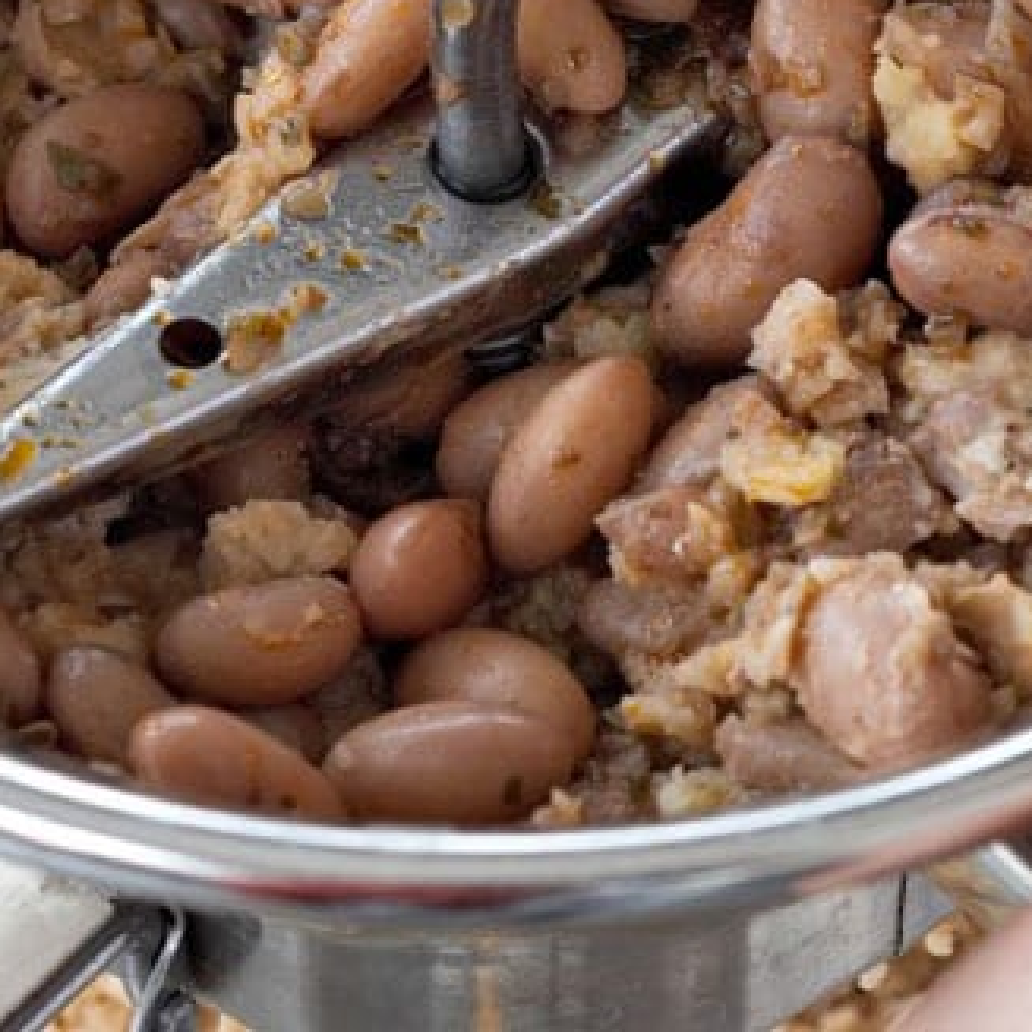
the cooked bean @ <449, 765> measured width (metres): 0.008
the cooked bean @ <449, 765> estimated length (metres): 0.018
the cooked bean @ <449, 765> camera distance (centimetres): 30.7
